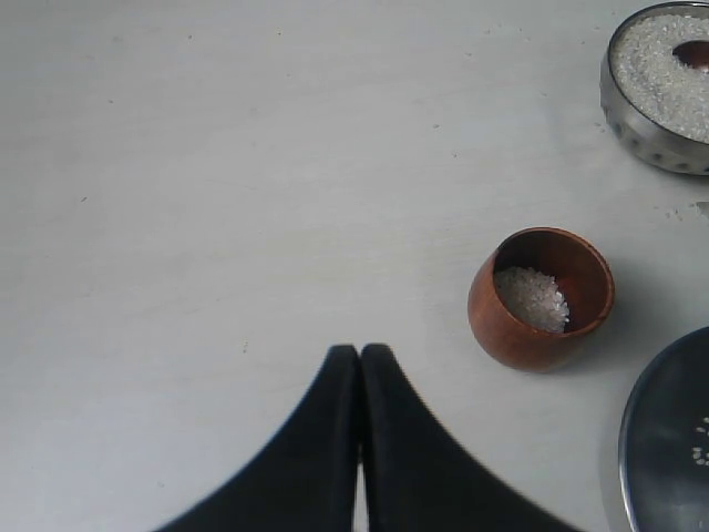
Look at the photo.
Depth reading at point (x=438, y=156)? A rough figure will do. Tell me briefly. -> Estimated at 441 millimeters.
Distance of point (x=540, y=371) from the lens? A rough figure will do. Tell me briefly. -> Looks like 356 millimeters.
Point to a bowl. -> (x=656, y=142)
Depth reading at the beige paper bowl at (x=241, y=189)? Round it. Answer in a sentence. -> This photo doesn't show any beige paper bowl.
